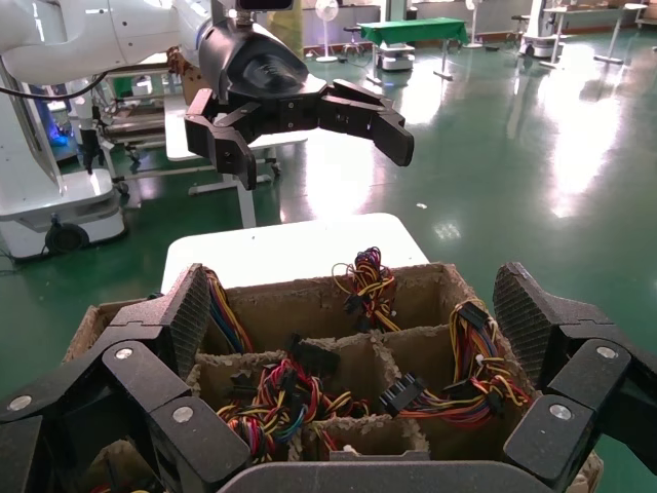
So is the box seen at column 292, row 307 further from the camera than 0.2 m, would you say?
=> Yes
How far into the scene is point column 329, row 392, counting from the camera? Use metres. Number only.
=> 0.45
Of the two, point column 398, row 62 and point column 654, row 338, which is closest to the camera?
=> point column 654, row 338
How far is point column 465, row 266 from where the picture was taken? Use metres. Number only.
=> 2.37
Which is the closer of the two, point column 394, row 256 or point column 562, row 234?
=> point column 394, row 256
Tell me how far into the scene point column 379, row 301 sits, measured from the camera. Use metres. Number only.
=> 0.47
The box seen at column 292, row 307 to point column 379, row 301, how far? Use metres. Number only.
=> 0.10
